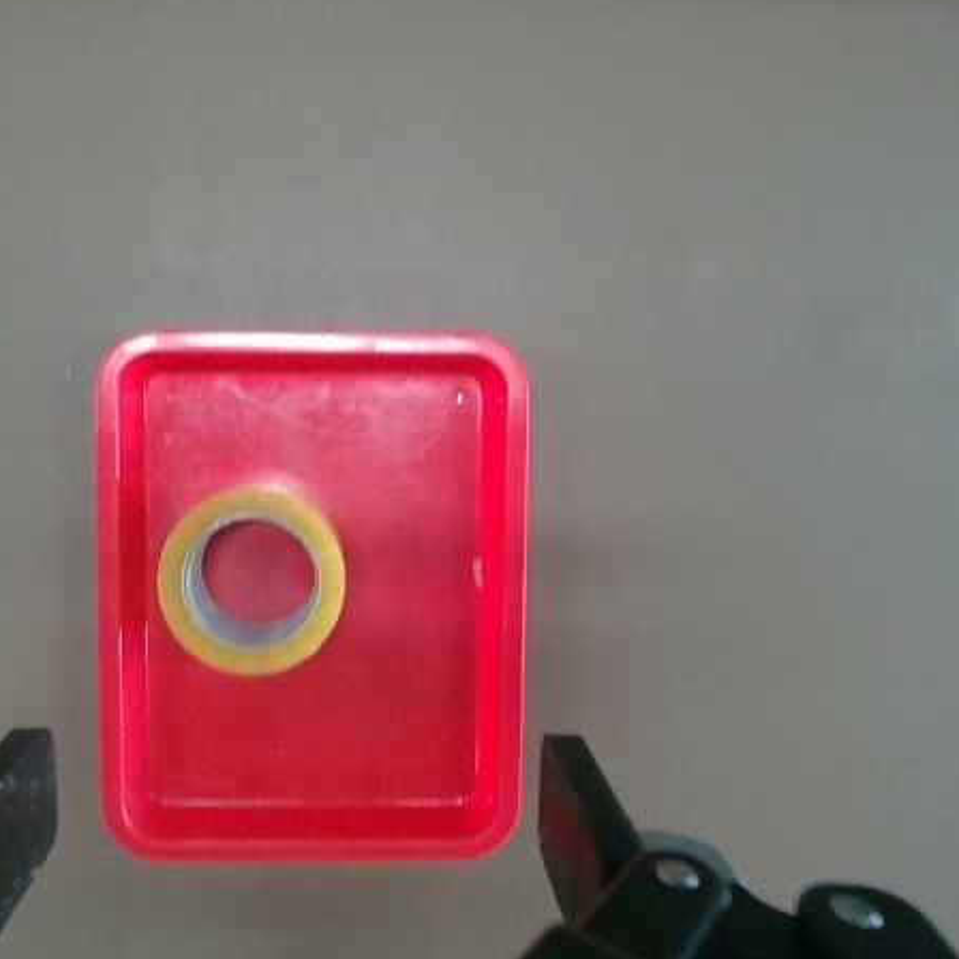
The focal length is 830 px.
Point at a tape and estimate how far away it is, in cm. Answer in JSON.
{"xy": [230, 643], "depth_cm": 49.8}
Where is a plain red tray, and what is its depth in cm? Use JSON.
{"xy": [377, 750], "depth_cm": 55.2}
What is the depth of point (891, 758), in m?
0.560
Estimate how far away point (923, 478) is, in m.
0.549
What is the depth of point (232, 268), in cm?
53.2
